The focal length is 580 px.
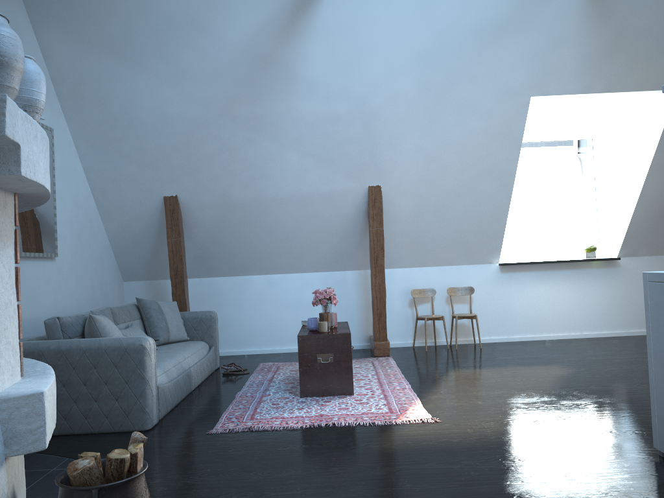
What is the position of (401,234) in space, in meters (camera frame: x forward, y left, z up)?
(6.67, -0.81, 0.17)

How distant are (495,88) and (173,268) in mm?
3847

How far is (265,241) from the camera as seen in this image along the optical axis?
667cm

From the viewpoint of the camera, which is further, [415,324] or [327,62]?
[415,324]

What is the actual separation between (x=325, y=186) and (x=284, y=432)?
3203mm

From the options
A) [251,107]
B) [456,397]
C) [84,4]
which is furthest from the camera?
[251,107]

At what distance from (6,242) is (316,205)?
4.41m

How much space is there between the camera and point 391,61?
5370mm

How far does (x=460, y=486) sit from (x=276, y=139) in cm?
407

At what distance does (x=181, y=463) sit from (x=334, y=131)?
3670 mm

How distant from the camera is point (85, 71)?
5.33 m

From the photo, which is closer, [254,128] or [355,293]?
[254,128]

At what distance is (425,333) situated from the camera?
6.55 metres

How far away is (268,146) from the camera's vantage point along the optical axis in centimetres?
589

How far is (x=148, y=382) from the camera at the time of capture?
3812 mm

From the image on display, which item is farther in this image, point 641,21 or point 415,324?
point 415,324

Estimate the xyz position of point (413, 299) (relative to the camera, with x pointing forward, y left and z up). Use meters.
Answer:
(6.99, -0.99, -0.62)

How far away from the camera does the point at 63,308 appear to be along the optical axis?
5410 mm

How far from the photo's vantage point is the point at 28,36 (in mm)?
4997

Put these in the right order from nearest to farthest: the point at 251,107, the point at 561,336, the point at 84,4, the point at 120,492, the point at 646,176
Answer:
the point at 120,492
the point at 84,4
the point at 251,107
the point at 646,176
the point at 561,336

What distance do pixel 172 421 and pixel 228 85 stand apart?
3122 mm

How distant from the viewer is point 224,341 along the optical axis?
6.97 m

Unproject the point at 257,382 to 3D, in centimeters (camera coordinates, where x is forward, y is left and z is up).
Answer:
(518, 67, -121)
